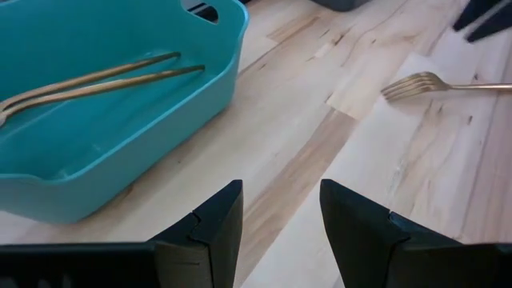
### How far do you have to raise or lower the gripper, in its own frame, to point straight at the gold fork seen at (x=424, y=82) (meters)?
0.029 m up.

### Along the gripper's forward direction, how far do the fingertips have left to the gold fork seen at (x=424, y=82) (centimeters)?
15.7 cm.

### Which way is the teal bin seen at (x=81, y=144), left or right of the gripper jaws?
Left.

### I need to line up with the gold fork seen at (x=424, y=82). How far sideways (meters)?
0.148 m to the right.

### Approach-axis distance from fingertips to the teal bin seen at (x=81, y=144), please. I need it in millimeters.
98 mm.

